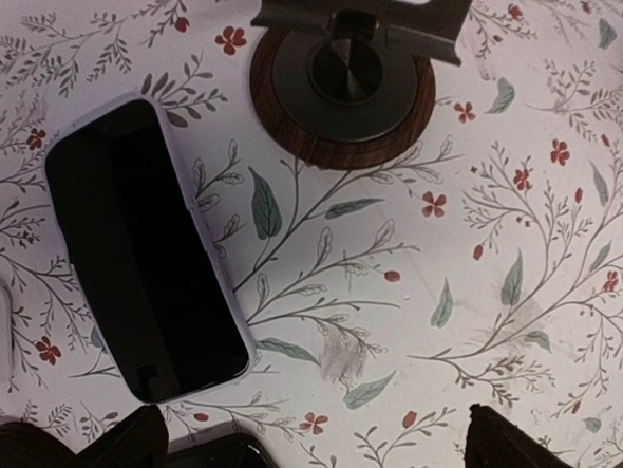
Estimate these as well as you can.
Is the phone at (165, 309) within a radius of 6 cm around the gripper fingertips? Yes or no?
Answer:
No.
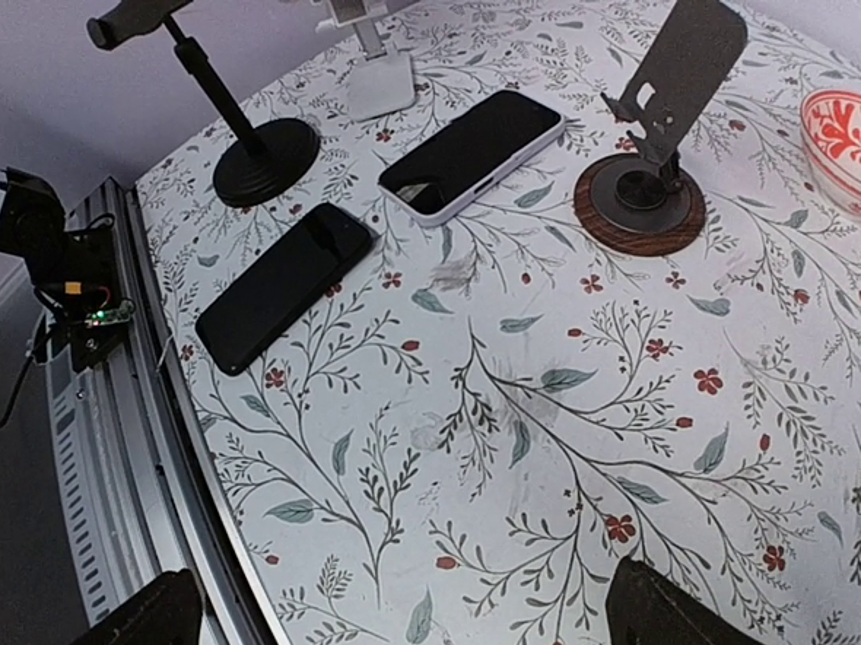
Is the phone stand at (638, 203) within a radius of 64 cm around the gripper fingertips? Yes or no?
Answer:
Yes.
